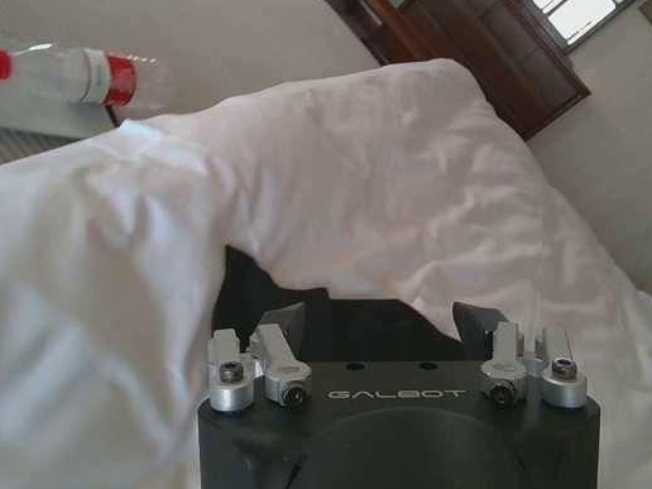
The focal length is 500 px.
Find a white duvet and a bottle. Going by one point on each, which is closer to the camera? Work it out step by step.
White duvet: pixel (379, 182), depth ≈ 65.1 cm
Bottle: pixel (76, 75), depth ≈ 55.0 cm
Comparison: 55.0 < 65.1
Closer: bottle
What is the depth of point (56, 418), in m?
0.23
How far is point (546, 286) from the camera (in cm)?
89.5
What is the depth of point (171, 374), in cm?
29.8
